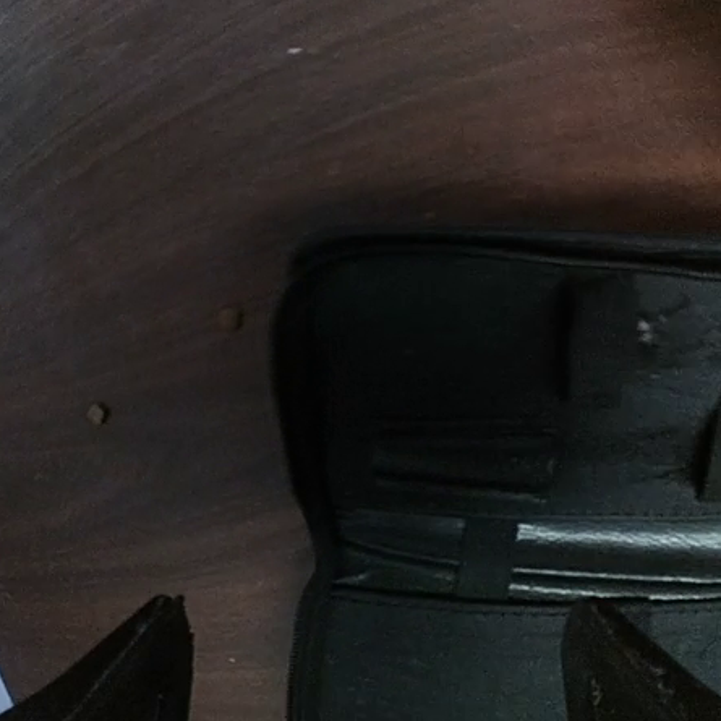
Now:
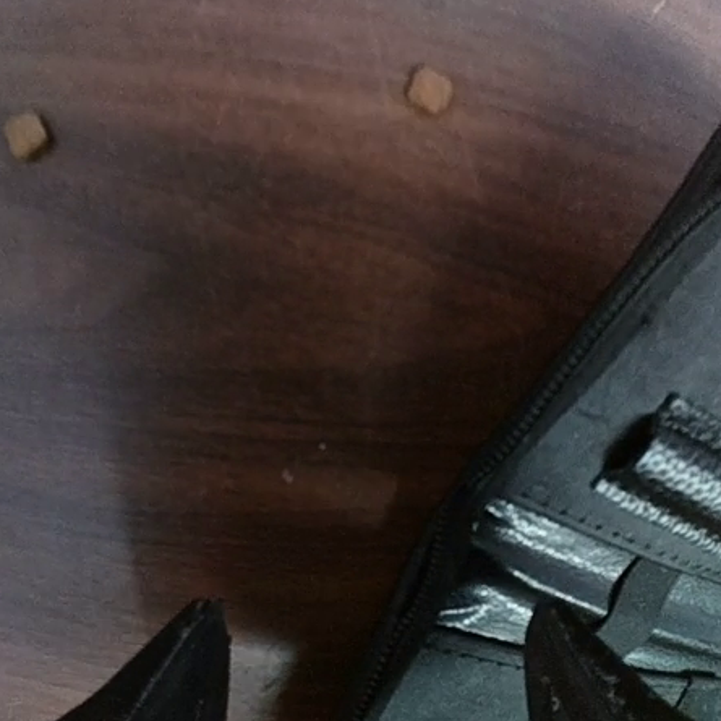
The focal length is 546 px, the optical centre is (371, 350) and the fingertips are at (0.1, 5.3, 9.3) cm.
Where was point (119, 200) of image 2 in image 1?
[142, 426]
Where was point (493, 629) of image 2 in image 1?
[377, 583]
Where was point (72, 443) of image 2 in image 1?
[160, 536]
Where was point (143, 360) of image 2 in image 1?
[174, 489]
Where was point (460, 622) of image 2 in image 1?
[353, 583]
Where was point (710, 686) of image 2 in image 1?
[638, 607]
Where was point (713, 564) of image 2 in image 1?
[533, 508]
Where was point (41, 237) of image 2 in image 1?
[120, 453]
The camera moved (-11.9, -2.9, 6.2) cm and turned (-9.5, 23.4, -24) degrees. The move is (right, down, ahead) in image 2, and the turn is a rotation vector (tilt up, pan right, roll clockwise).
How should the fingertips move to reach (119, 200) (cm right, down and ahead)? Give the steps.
Match in image 1: (142, 426)
Lens distortion: too large to triangulate
Depth by eye ≈ 8.8 cm
Right of the camera ≈ -4.5 cm
Down from the camera ≈ -2.7 cm
Offset = (right, down, depth) - fingertips = (-4.5, -2.7, 8.8) - (0.1, 5.3, 9.3) = (-4.6, -8.0, -0.5) cm
Would the fingertips close on that exact spot? no
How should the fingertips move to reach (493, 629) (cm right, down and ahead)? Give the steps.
Match in image 1: (377, 583)
Lens distortion: noticeable, but triangulation still works here
Without the rotation = (377, 583) rotated by (9.5, -23.4, 24) degrees = (68, 437)
Shift in x = 68 - 493 = -425 px
Pixels from centre = 68 - 371 = -303 px
Depth = (focal length * move right - pixels from centre * move ahead) / shift = (546 * (-11.9) - (-303) * 6.2) / (-425) = (-6497.4 - (-1878.6)) / (-425) = -4618.8 / (-425) = 10.9 cm
Right of the camera ≈ 2.7 cm
Down from the camera ≈ 6.2 cm
Offset = (right, down, depth) - fingertips = (2.7, 6.2, 10.9) - (0.1, 5.3, 9.3) = (2.6, 0.9, 1.6) cm
Would the fingertips close on that exact spot? maybe
